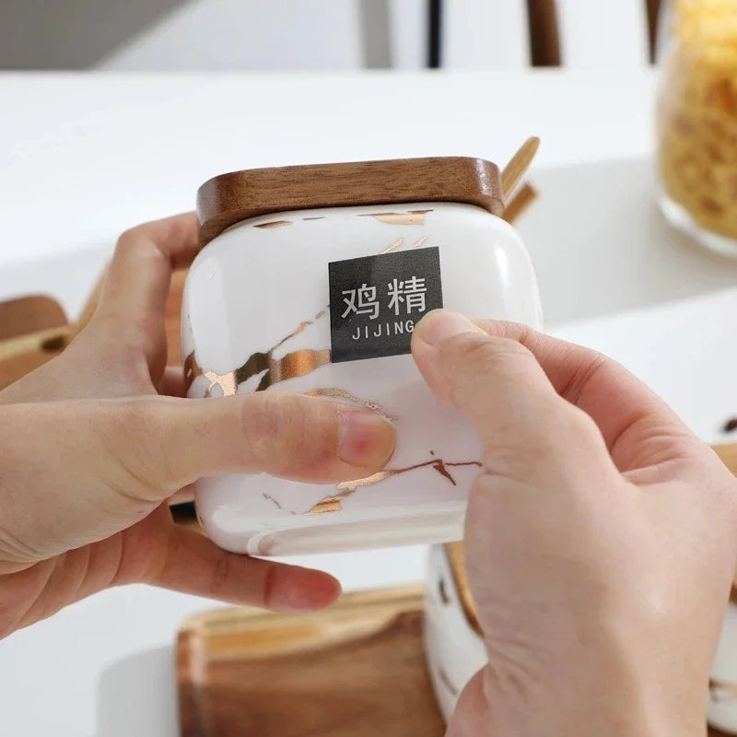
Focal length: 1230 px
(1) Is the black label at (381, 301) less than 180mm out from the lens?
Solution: No
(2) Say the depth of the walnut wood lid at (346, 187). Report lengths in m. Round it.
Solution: 0.33
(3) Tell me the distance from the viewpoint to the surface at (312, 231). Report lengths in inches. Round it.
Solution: 13
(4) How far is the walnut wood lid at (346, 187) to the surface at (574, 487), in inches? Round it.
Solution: 4
